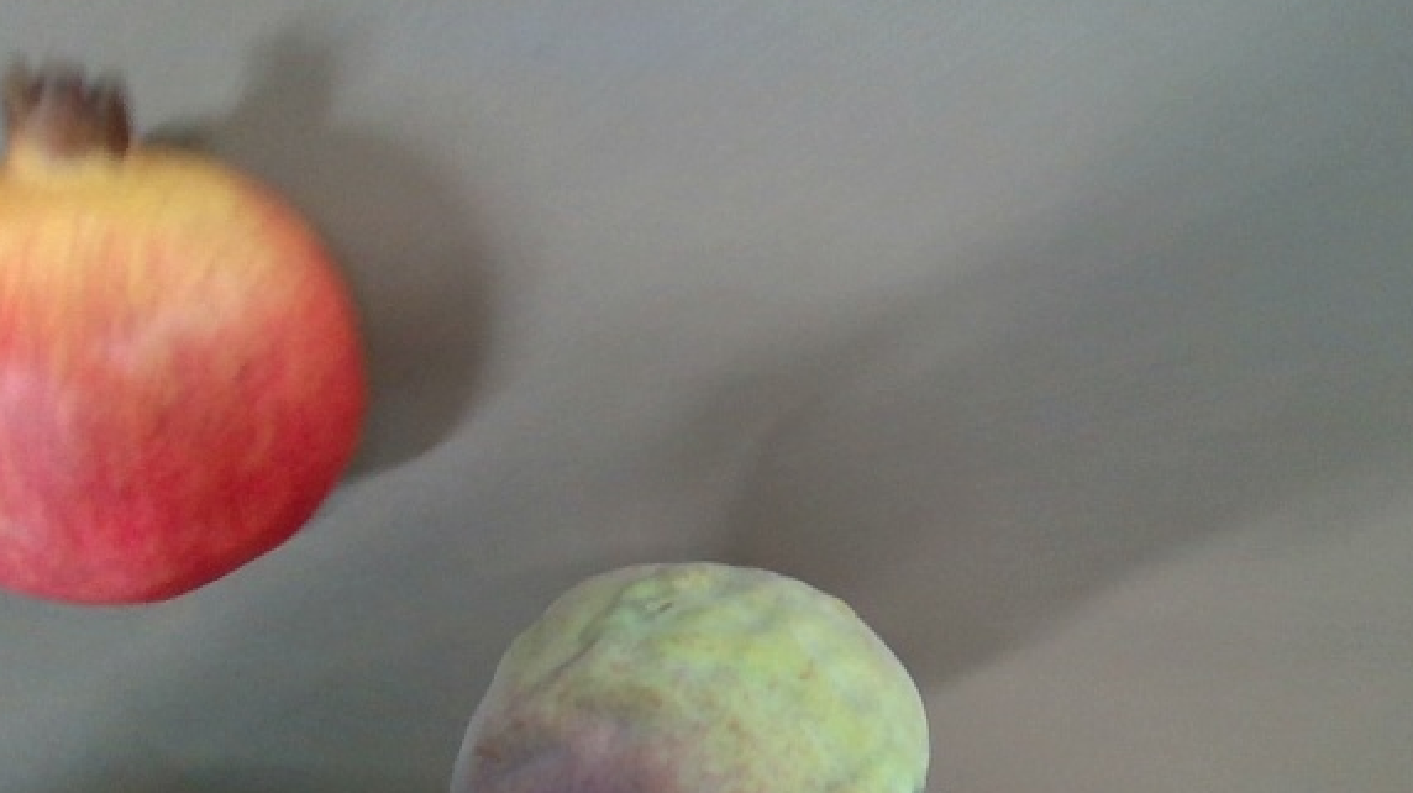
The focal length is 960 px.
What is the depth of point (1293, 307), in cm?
19.1
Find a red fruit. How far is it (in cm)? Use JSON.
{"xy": [159, 364], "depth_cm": 13.9}
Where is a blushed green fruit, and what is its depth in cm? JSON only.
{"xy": [697, 752], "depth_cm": 12.6}
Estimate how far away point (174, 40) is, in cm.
17.5
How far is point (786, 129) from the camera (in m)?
0.180
